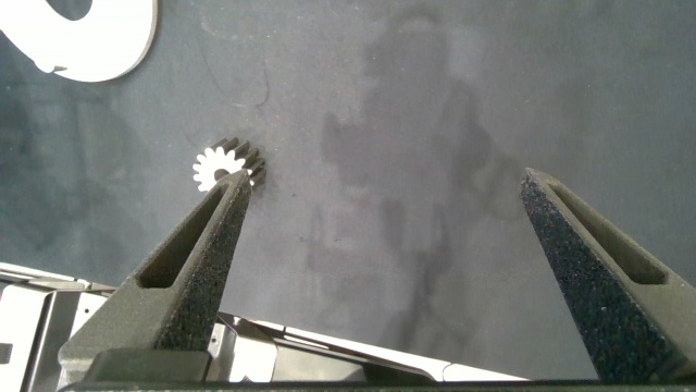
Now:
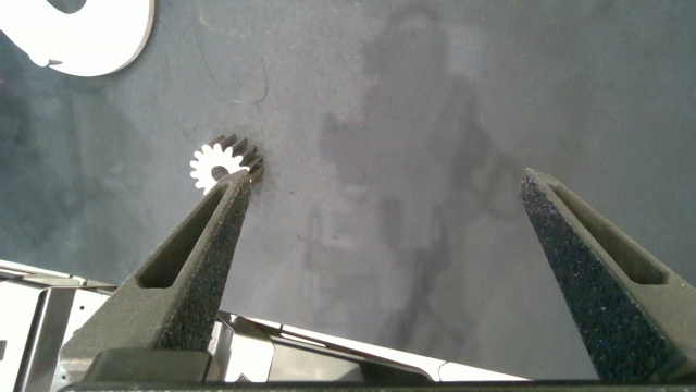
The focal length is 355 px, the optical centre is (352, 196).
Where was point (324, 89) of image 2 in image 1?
[325, 92]
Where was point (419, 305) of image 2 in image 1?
[421, 306]
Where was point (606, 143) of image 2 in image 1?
[606, 143]
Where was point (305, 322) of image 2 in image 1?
[307, 324]
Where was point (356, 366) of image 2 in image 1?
[359, 368]
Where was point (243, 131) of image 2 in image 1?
[245, 134]
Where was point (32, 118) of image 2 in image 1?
[37, 123]
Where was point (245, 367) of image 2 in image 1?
[248, 369]
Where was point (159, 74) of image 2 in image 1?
[162, 79]
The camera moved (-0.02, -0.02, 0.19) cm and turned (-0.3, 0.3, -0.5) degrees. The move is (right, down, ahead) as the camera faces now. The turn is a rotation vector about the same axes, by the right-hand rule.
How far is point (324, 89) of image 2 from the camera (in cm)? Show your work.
Match in image 1: (325, 92)
Lens distortion: small
Corrected for the turn = (325, 92) rotated by (0.3, -0.3, 0.5) degrees = (324, 90)
Disparity in y = 90 - 89 = 1 px, too small to triangulate
Depth ~ 27.2 cm
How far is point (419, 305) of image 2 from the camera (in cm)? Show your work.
Match in image 1: (421, 306)
Lens distortion: small
Corrected for the turn = (421, 306) rotated by (0.3, -0.3, 0.5) degrees = (418, 304)
Disparity in x = 418 - 419 = -1 px, too small to triangulate
Depth ~ 34.6 cm
